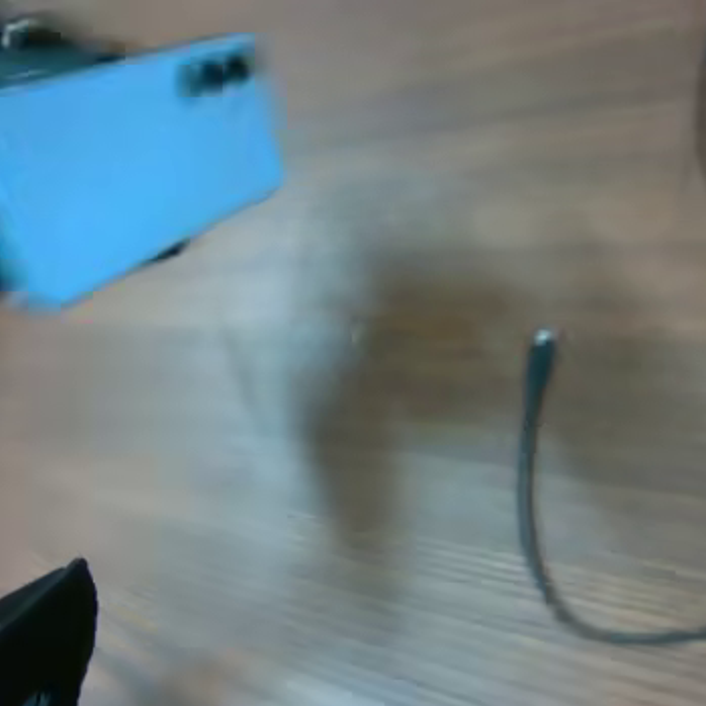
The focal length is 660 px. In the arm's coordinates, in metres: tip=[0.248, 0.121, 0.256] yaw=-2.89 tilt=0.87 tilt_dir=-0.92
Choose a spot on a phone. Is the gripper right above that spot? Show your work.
Phone: at (100, 158)
Spot straight below the gripper: (639, 602)
Offset right in the picture ≈ -0.141 m
Offset up in the picture ≈ 0.148 m
Picture right, in the arm's axes = (cos(yaw), sin(yaw)) = (cos(-2.89), sin(-2.89)) = (-0.969, -0.249)
Picture up, in the arm's axes = (-sin(yaw), cos(yaw)) = (0.249, -0.969)
Move = offset right × picture right + offset up × picture up = -0.141 × (-0.969, -0.249) + 0.148 × (0.249, -0.969) = (0.173, -0.108) m
Target = tip + move = (0.248, 0.121) + (0.173, -0.108) = (0.421, 0.013) m
Distance to move = √(0.173² + (-0.108)²) = 0.204 m
Lined up (within 0.02 m)? 0.204 ≥ 0.02, so no
